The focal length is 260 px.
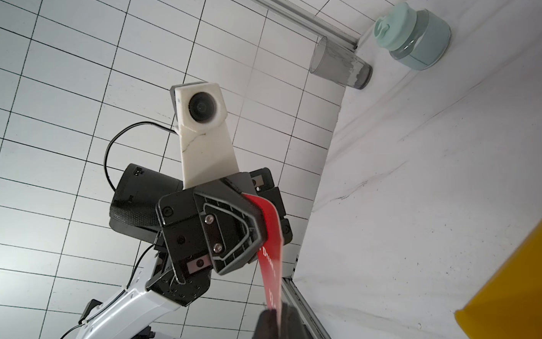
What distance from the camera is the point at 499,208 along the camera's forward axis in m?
0.297

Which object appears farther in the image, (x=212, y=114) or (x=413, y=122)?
(x=413, y=122)

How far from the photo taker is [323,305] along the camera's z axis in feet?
1.895

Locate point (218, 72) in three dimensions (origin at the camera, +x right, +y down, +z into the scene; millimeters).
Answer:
(-149, -256, 743)

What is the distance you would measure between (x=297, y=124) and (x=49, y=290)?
0.771 meters

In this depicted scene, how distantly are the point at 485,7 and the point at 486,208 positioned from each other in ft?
0.958

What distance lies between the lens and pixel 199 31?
72.4 centimetres

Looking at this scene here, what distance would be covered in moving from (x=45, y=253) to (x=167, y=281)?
0.540m

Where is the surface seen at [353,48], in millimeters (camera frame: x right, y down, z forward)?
(262, -359, 819)

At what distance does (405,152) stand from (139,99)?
2.113ft

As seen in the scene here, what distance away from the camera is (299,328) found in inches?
3.12

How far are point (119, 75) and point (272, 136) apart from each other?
42.9 cm

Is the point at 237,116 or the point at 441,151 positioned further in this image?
the point at 237,116

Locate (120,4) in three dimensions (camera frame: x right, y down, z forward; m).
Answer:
(-0.376, -0.385, 0.667)

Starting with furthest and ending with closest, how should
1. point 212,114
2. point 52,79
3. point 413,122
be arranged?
point 52,79
point 413,122
point 212,114

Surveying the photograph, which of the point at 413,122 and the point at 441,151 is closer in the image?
the point at 441,151

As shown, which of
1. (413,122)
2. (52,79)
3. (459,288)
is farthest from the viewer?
(52,79)

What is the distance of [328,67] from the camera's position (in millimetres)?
626

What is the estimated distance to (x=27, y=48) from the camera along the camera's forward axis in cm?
61.8

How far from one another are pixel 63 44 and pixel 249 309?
81.8 cm

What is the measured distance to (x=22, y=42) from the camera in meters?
0.615

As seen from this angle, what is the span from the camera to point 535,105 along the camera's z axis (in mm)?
291

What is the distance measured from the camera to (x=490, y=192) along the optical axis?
1.019 ft
